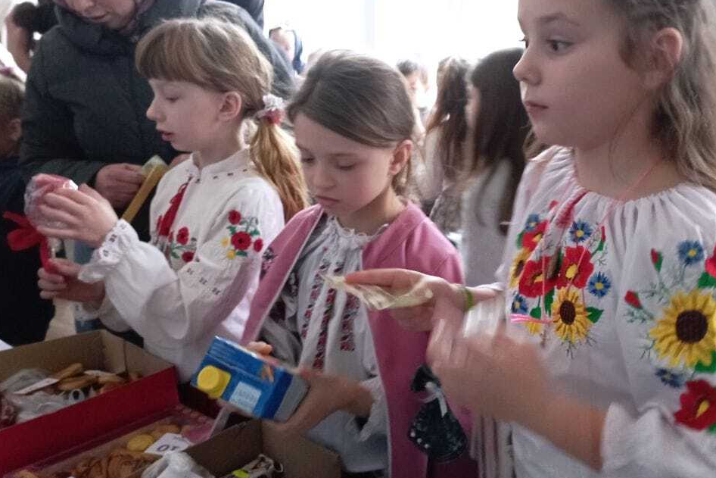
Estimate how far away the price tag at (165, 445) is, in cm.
122.8
